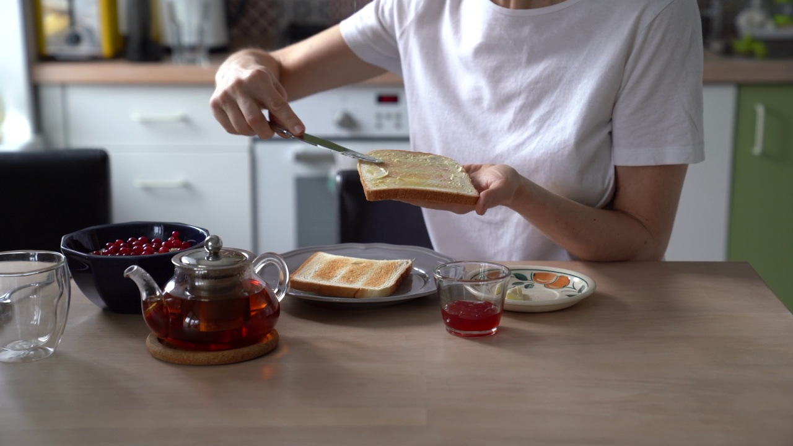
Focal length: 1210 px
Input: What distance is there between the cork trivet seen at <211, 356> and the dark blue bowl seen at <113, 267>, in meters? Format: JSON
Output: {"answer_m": 0.167}
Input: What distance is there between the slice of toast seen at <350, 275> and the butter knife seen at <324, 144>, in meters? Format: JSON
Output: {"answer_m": 0.168}
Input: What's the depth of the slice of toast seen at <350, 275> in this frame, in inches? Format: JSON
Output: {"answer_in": 54.8}
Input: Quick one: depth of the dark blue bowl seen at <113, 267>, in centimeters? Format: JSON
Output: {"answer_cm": 128.1}
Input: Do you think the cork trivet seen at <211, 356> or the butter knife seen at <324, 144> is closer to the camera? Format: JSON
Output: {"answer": "cork trivet"}
